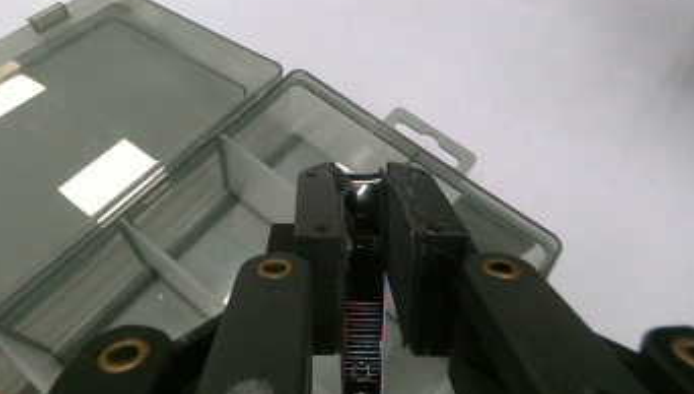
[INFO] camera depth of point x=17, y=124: 199 mm
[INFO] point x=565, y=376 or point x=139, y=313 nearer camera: Point x=565, y=376
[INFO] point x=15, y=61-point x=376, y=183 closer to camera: Point x=376, y=183
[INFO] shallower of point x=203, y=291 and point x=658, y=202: Point x=203, y=291
